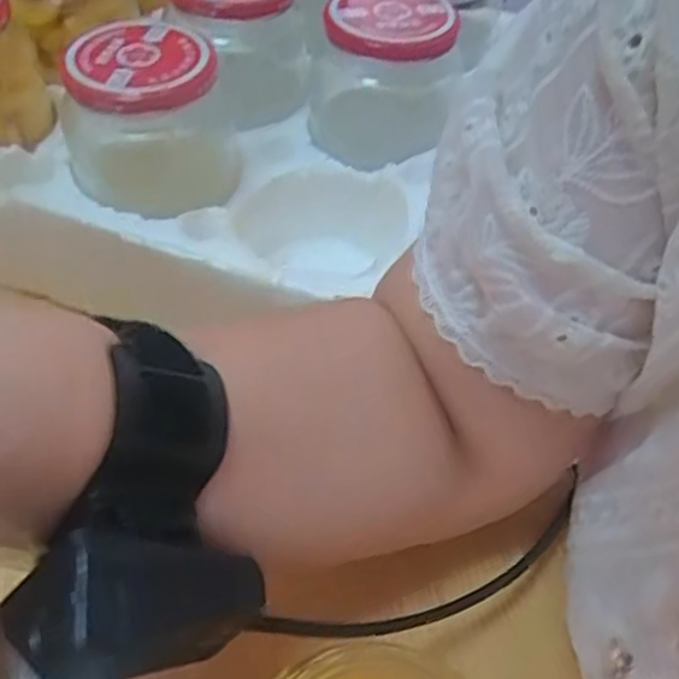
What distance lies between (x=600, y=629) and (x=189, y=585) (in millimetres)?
169

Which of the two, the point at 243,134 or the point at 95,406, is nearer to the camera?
the point at 95,406

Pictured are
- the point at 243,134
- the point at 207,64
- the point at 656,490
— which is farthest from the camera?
the point at 243,134

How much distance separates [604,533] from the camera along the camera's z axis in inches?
11.80

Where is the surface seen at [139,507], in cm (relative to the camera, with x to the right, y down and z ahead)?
(-5.6, 4.7, 21.6)

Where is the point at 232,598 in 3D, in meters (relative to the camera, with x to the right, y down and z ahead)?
(-0.031, 0.076, 0.225)

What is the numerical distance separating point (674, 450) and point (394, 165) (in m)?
0.23

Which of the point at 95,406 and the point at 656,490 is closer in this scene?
the point at 95,406

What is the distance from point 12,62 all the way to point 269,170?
0.15 metres

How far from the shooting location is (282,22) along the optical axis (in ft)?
1.41

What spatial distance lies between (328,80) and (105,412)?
1.057 ft

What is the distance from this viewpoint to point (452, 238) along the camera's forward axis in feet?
0.88

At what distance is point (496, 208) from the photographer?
252mm

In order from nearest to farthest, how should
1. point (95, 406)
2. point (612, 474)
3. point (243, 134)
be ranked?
point (95, 406) → point (612, 474) → point (243, 134)

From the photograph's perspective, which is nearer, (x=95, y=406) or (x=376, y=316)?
(x=95, y=406)

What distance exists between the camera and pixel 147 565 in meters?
0.21

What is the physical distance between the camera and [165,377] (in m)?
0.22

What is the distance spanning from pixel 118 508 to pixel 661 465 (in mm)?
180

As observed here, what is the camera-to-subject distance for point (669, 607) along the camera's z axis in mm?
257

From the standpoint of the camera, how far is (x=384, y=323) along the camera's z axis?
0.30m

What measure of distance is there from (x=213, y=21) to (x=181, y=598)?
0.31 metres

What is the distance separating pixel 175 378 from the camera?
22.2 centimetres

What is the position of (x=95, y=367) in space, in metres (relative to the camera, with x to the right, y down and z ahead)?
(-0.066, 0.008, 0.209)
